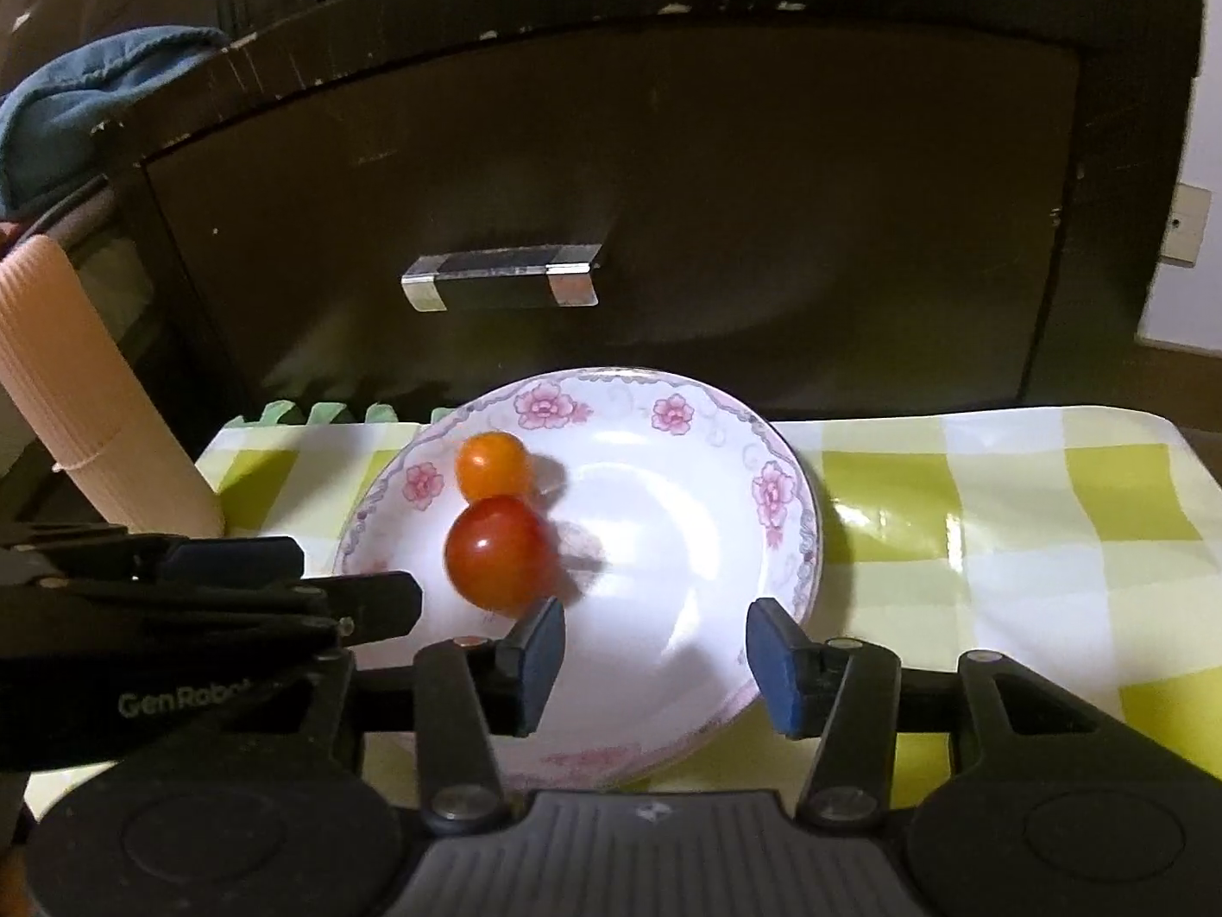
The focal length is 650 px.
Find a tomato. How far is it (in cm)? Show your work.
Pixel: (500, 554)
Opposite edges: (456, 587), (546, 524)
Apparent span = sqrt((546 - 456)^2 + (587 - 524)^2) = 110 px
Physical span: about 4.3 cm
Depth = focal length * physical span / apparent span = 650 * 4.3 / 110 = 25.4 cm
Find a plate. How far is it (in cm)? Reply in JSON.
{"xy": [678, 503], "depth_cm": 26.5}
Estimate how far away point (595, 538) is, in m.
0.263
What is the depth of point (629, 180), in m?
0.232
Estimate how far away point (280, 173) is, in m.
0.253
